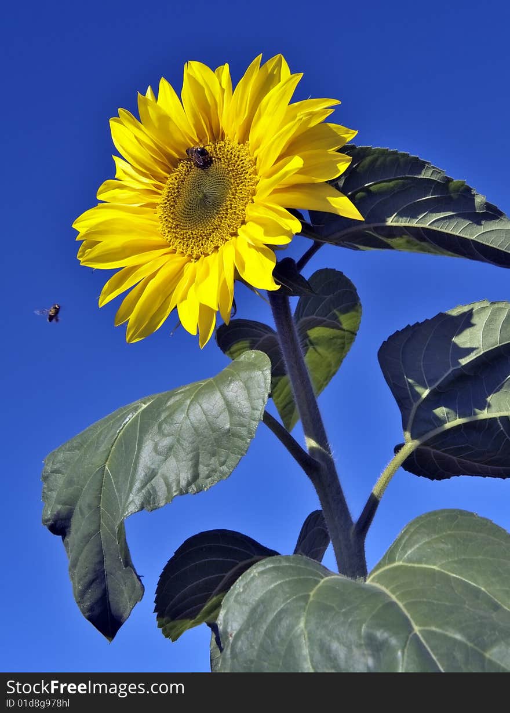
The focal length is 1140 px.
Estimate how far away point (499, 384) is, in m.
0.838
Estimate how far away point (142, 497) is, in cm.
71.1
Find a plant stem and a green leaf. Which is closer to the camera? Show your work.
Plant stem: pixel (319, 446), depth ~ 81.1 cm
Green leaf: pixel (145, 476), depth ~ 71.7 cm
Comparison: 71.7 < 81.1
Closer: green leaf
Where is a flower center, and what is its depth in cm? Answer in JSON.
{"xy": [208, 199], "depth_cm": 85.6}
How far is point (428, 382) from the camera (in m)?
0.848
